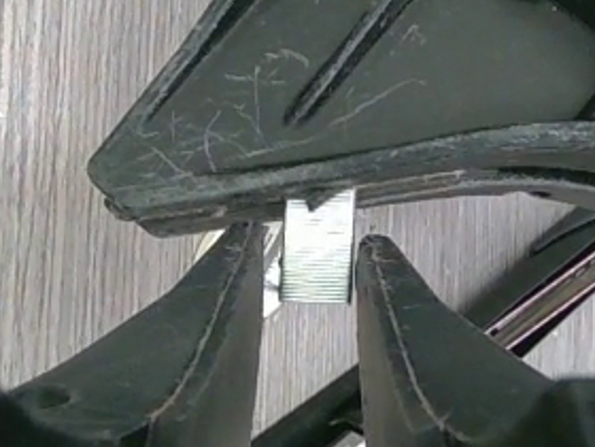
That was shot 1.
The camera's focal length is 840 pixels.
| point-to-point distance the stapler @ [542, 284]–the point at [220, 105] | 24.1 cm. |
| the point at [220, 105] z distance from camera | 14.3 cm. |
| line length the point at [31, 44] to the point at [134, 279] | 8.5 cm. |
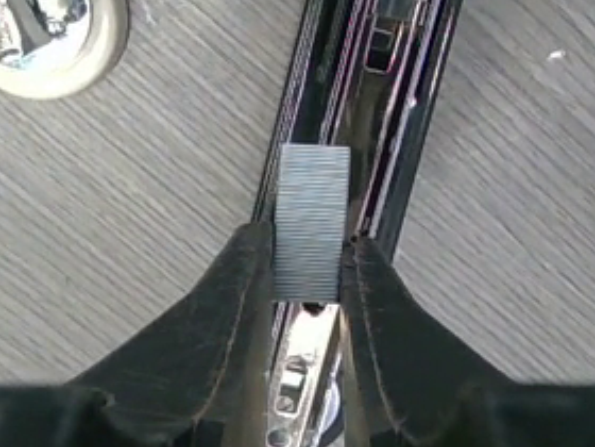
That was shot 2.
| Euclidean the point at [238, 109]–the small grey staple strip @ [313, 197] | 5.2 cm. |
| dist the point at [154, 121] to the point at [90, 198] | 2.6 cm. |
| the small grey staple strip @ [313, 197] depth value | 14.7 cm. |
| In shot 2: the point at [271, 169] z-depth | 18.4 cm. |
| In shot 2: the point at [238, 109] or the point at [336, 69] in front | The point at [336, 69]. |
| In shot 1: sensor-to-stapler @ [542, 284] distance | 34.9 cm. |
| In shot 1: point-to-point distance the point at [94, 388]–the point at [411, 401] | 2.9 cm. |
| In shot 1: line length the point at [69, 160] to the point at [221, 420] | 20.4 cm. |
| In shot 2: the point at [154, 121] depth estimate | 19.4 cm. |
